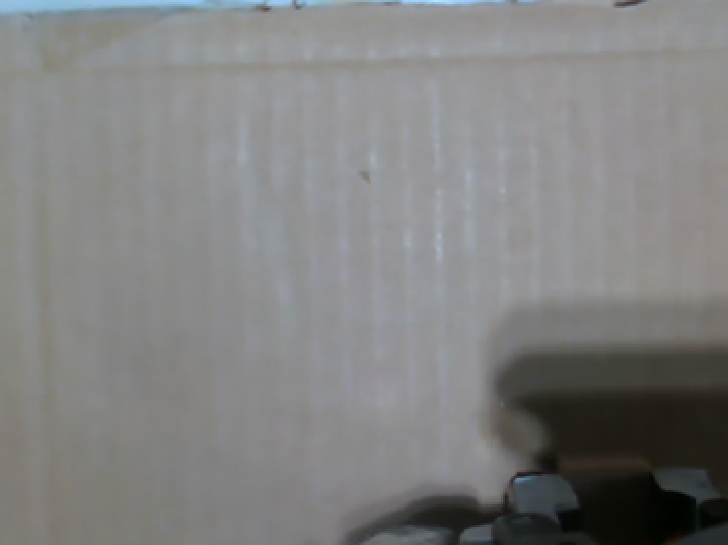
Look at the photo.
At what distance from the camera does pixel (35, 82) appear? 9.3 in
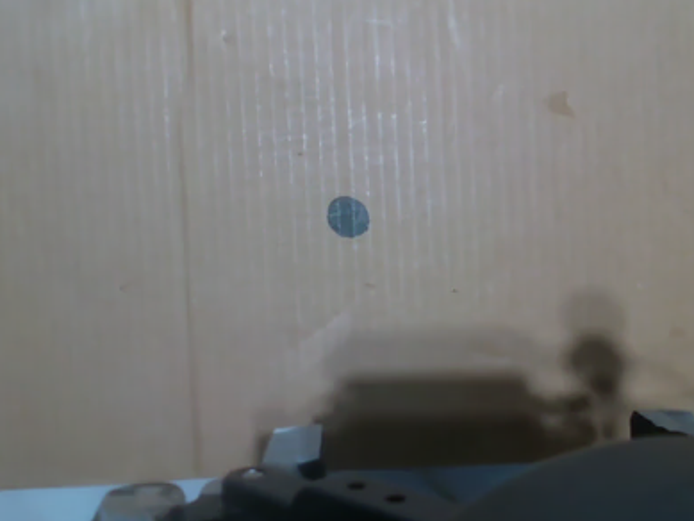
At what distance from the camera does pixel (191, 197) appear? 16.5 in
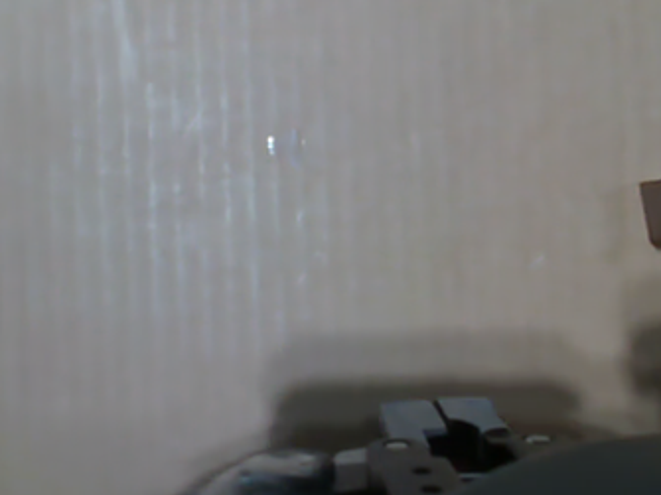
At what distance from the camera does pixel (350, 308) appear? 11.4 in
